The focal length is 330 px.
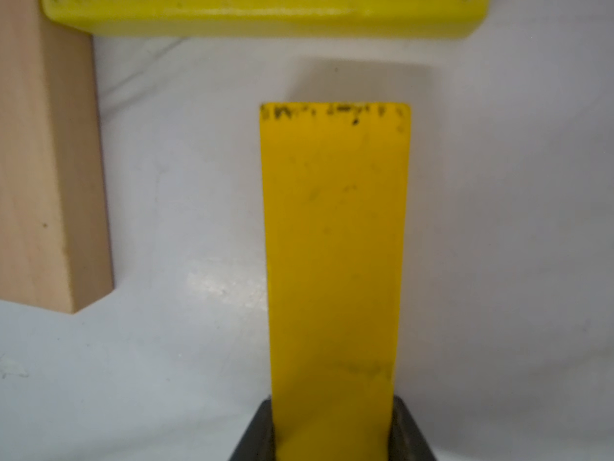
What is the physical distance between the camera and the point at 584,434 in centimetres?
8.3

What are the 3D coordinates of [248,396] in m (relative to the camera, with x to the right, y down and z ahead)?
(-0.018, 0.048, 0.104)

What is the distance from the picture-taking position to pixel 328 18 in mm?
63

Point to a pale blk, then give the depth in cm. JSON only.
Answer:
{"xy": [18, 146], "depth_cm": 8.2}

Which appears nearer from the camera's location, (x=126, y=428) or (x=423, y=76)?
(x=423, y=76)

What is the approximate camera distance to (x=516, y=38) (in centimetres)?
6.6

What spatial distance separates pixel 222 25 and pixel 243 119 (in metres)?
0.02

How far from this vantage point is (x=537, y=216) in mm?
73

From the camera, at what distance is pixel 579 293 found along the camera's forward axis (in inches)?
2.96

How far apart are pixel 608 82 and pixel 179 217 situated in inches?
4.13

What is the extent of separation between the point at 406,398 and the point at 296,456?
34 millimetres

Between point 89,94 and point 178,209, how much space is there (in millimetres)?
34

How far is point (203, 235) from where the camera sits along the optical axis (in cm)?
9.3

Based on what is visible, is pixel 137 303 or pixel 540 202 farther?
pixel 137 303

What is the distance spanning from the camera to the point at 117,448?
0.399 ft

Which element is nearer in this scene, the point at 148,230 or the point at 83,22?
the point at 83,22

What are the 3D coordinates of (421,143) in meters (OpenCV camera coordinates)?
(0.027, -0.019, 0.075)

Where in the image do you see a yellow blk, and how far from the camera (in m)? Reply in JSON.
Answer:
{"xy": [333, 266], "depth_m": 0.070}

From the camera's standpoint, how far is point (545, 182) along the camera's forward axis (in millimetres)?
71
